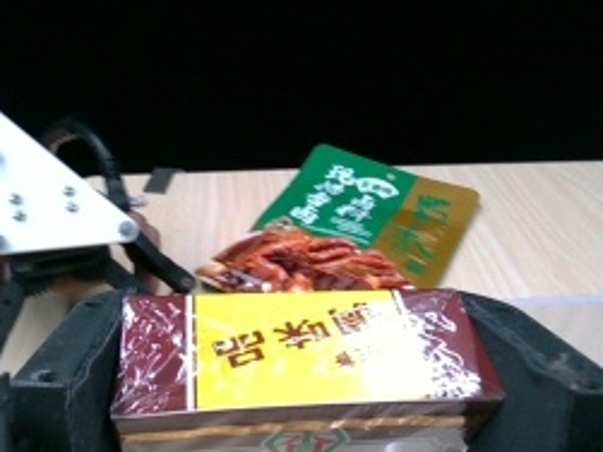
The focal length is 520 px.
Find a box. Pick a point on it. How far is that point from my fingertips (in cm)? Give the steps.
Where the fingertips would meet: at (281, 316), depth ≈ 11.2 cm
Box: at (301, 402), depth ≈ 7.6 cm
Forward = object depth - fingertip depth = 7.6 - 11.2 = -3.6 cm
Right of the fingertips ≈ 0.0 cm
Down from the fingertips ≈ 1.0 cm
Straight-line distance = √(forward² + right² + down²) = √((-3.6)² + 0.0² + 1.0²) = 3.7 cm
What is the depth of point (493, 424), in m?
0.082
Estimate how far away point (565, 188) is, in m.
0.495
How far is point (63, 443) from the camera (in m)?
0.067
